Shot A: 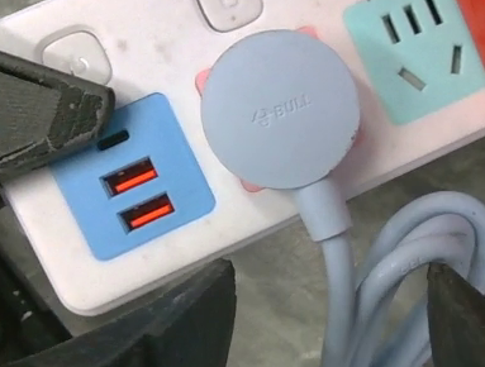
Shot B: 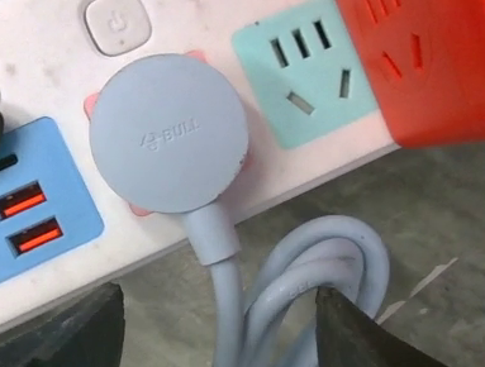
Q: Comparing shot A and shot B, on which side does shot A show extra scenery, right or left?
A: left
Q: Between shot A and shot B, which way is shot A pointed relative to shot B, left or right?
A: left
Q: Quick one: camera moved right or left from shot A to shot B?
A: right
